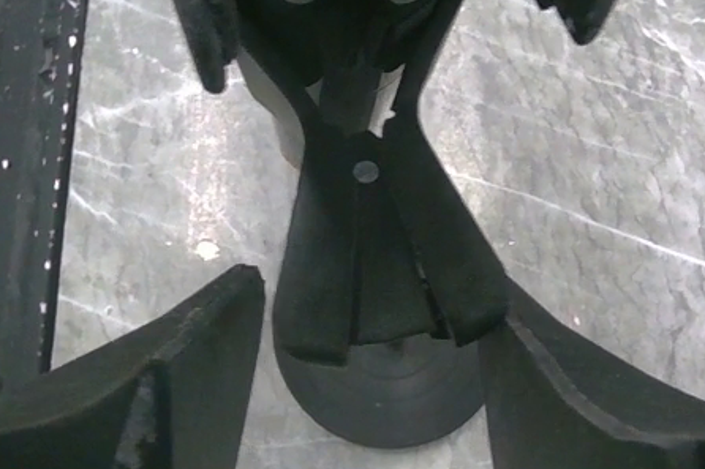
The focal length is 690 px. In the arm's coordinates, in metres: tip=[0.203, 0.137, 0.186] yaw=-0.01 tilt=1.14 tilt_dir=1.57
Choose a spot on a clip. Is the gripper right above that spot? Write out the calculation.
Clip: at (372, 251)
Where the gripper would land: (363, 285)
Error right in the image ≈ 0.003 m
Error up in the image ≈ 0.002 m
Image right, in the arm's axes = (cos(yaw), sin(yaw)) = (cos(-0.01), sin(-0.01)) = (1.000, -0.010)
Image up, in the arm's axes = (-sin(yaw), cos(yaw)) = (0.010, 1.000)
Move = error right · image right + error up · image up = 0.003 · (1.000, -0.010) + 0.002 · (0.010, 1.000) = (0.003, 0.002) m
Target = tip + move = (0.203, 0.137) + (0.003, 0.002) = (0.206, 0.139) m
Length of the move = √(0.003² + 0.002²) = 0.004 m
Lined up (within 0.02 m)? 0.004 < 0.02, so yes
